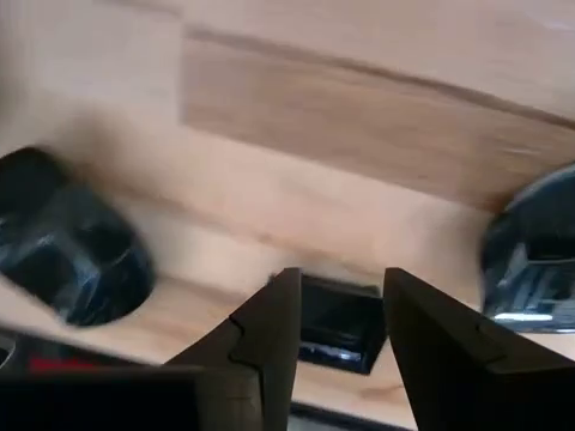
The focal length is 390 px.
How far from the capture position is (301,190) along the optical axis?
0.546 ft

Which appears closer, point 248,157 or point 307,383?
point 248,157

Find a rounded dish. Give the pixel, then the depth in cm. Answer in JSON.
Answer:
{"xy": [61, 250], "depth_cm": 17.7}

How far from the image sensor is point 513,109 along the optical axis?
0.130 meters

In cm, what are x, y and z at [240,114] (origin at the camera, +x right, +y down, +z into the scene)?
(-1.8, -3.9, 15.1)

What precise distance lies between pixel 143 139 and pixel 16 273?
0.091m

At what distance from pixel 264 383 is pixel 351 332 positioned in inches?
5.95

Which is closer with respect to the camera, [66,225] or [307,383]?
[66,225]

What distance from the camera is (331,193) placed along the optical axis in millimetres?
165

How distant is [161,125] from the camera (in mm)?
160

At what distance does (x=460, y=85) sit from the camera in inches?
5.08

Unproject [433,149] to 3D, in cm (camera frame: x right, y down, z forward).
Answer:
(5.5, -2.5, 14.4)

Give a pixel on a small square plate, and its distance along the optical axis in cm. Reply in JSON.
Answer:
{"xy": [337, 322], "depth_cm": 20.0}

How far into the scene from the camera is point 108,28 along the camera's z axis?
14.0cm

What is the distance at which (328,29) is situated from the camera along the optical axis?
12.7 centimetres

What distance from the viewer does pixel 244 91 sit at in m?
0.145

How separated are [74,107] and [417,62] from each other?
135 millimetres

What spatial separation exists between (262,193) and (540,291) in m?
0.123

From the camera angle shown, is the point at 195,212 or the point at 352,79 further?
the point at 195,212
